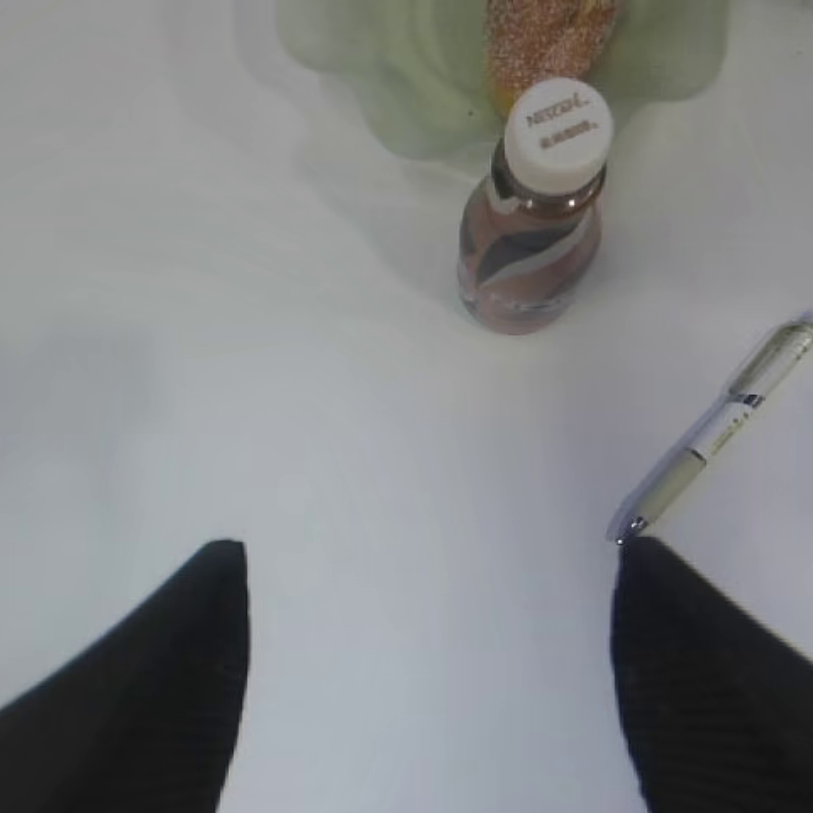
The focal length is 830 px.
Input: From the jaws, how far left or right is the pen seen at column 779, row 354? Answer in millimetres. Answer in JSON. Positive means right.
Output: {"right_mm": 166}
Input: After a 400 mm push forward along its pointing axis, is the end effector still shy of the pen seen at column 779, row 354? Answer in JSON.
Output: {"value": false}
